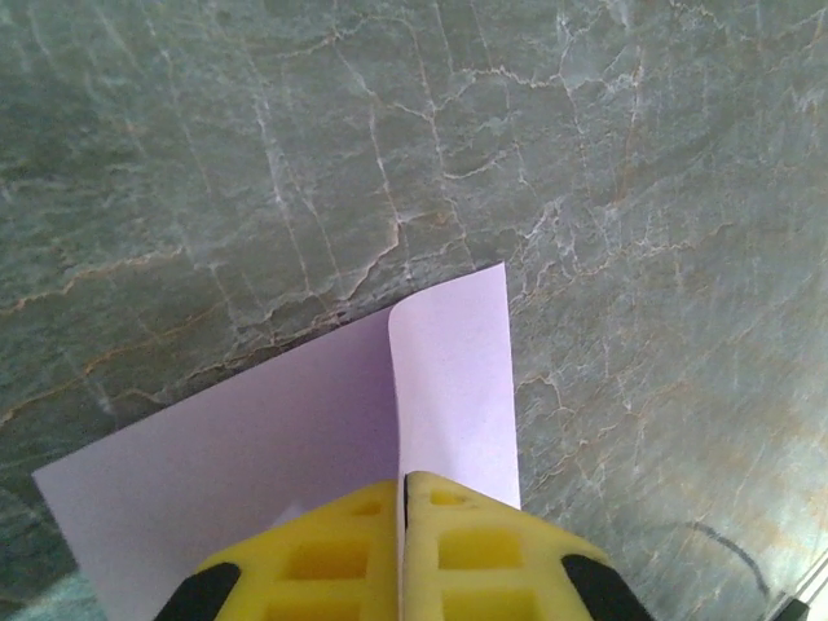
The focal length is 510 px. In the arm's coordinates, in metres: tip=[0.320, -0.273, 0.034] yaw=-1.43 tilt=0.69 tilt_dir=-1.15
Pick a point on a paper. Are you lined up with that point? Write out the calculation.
Paper: at (298, 432)
Going straight down, the gripper lands at: (356, 455)
Error right in the picture ≈ -0.012 m
Error up in the picture ≈ 0.010 m
Picture right, in the arm's axes = (cos(yaw), sin(yaw)) = (cos(-1.43), sin(-1.43)) = (0.140, -0.990)
Picture up, in the arm's axes = (-sin(yaw), cos(yaw)) = (0.990, 0.140)
Move = error right × picture right + error up × picture up = -0.012 × (0.140, -0.990) + 0.010 × (0.990, 0.140) = (0.008, 0.013) m
Target = tip + move = (0.320, -0.273) + (0.008, 0.013) = (0.328, -0.260) m
Length of the move = √(0.008² + 0.013²) = 0.015 m
Lined up (within 0.02 m)? 0.015 < 0.02, so yes
